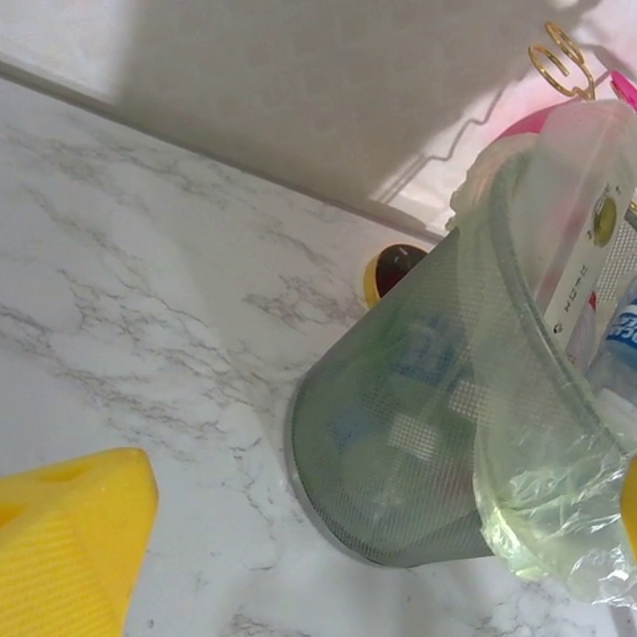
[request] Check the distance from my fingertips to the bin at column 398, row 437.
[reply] around 0.247 metres
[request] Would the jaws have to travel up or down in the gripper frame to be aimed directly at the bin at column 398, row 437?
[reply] down
